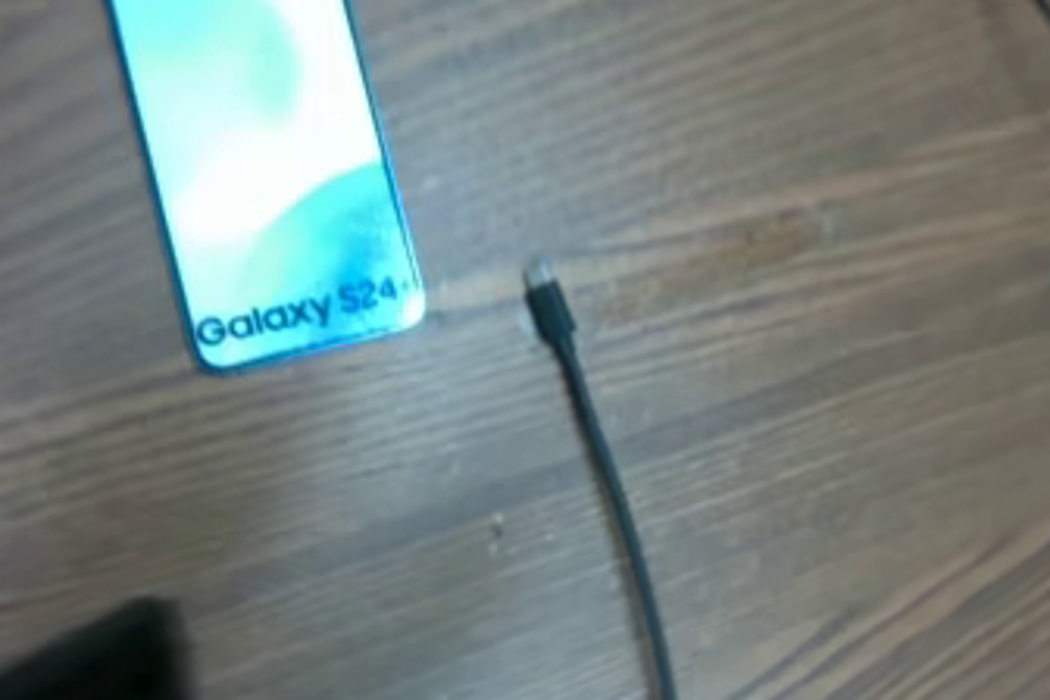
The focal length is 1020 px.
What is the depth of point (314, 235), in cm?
33.5
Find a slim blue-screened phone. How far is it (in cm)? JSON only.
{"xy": [257, 126], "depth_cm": 33.3}
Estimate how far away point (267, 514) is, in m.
0.330
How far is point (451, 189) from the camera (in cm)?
35.9
